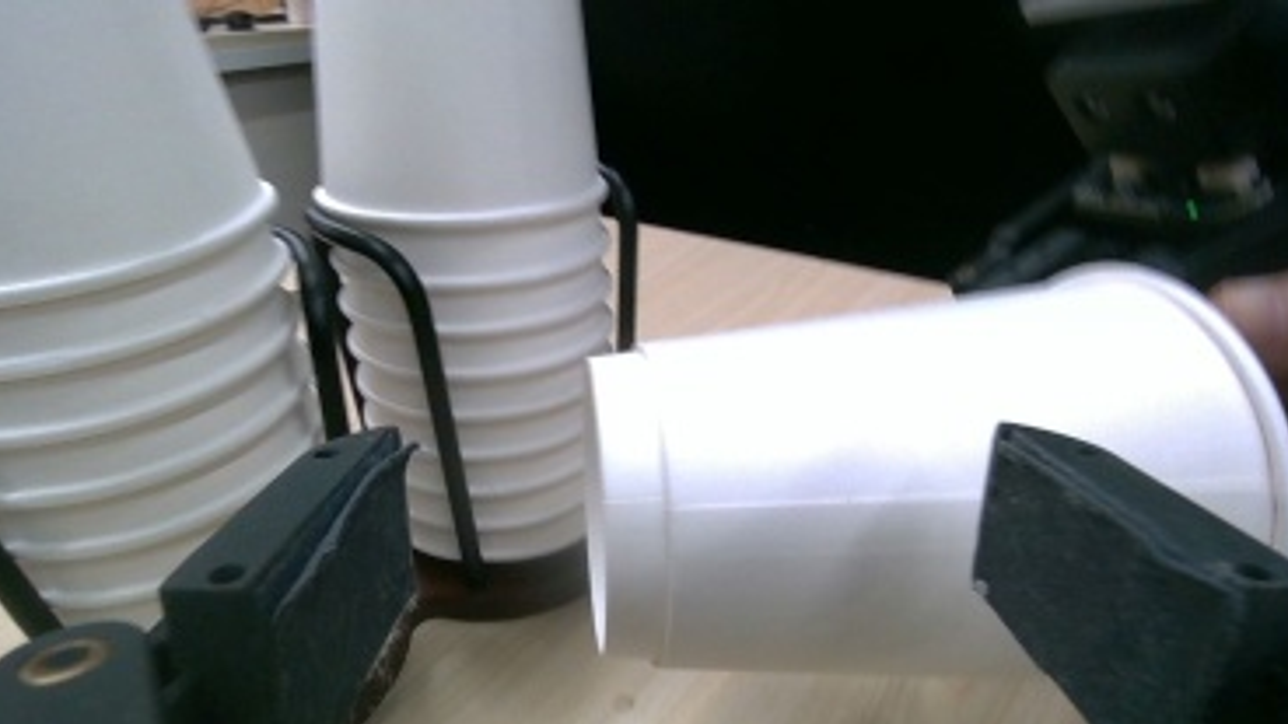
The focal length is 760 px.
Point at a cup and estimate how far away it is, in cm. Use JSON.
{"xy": [792, 438], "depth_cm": 12.4}
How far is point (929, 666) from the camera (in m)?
0.136
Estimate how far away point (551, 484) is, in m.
0.250
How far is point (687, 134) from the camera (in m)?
1.203
